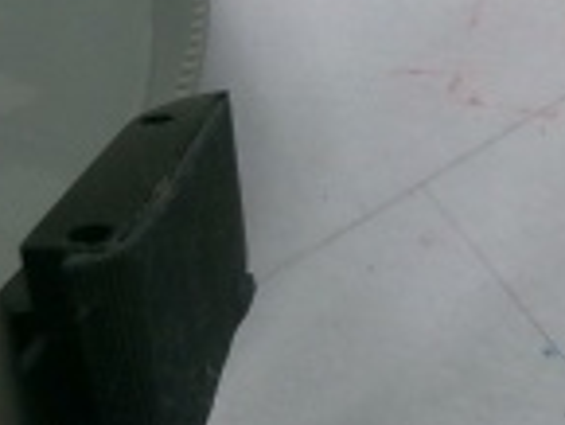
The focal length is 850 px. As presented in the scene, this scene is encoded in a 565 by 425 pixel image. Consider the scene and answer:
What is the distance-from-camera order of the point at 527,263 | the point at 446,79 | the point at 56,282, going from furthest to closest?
1. the point at 446,79
2. the point at 527,263
3. the point at 56,282

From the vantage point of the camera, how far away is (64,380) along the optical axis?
8.6cm

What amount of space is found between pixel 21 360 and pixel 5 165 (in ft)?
0.354

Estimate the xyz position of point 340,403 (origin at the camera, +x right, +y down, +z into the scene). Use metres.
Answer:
(0.011, 0.034, 0.149)

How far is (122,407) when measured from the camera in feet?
0.279

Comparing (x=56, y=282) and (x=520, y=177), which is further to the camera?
(x=520, y=177)

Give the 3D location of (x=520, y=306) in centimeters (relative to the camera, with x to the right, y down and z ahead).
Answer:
(4.4, 1.7, 15.2)

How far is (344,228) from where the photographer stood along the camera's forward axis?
0.167 meters

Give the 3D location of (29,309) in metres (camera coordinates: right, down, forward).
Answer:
(-0.023, 0.009, 0.085)

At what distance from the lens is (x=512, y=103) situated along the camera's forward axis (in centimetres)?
17.6

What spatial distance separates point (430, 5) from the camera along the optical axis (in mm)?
193

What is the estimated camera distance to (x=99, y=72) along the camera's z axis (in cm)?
19.2

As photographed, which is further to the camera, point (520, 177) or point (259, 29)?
point (259, 29)

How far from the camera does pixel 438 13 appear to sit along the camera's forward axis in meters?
0.191

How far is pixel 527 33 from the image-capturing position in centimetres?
18.4

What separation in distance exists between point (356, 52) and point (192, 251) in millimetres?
104

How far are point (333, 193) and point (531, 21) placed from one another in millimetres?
62

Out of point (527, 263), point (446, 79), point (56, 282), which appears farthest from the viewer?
point (446, 79)

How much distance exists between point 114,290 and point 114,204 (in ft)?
0.034

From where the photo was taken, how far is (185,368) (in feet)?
0.305

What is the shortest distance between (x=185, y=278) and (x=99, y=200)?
12 millimetres

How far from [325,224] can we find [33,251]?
90 mm

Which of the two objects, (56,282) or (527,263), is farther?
(527,263)
